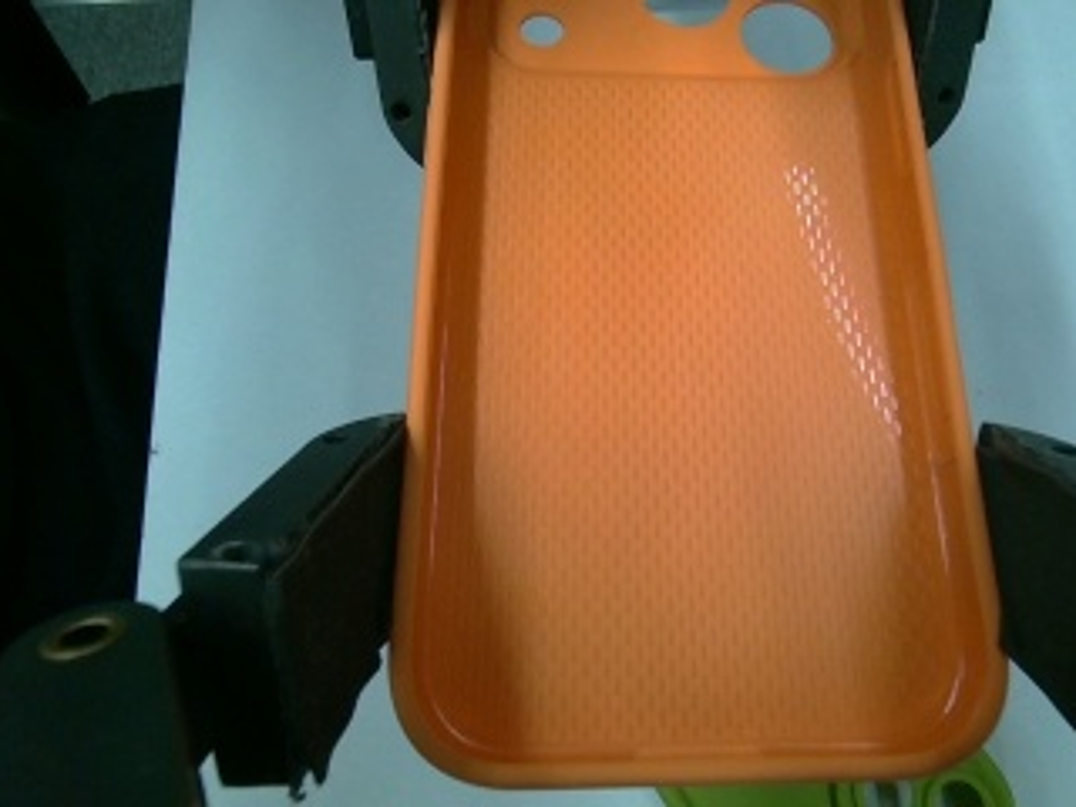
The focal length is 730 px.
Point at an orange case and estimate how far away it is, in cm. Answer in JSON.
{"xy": [697, 593], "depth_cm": 8.7}
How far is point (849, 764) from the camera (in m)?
0.078
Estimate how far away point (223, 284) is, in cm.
23.4
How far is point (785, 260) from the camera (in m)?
0.102
